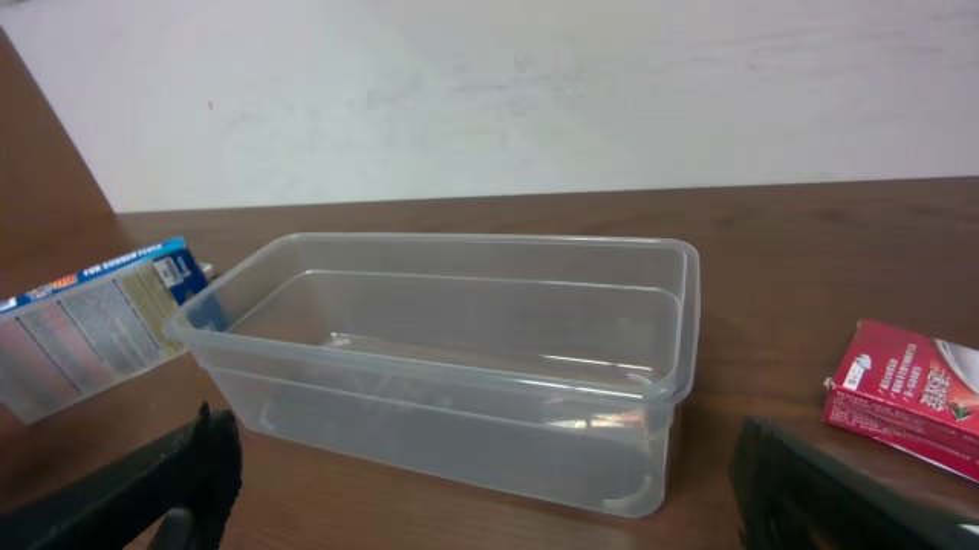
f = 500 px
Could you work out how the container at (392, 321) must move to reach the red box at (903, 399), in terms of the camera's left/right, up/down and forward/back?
right: 11.2 in / down: 0.9 in / back: 6.2 in
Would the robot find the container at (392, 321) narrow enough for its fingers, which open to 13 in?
yes
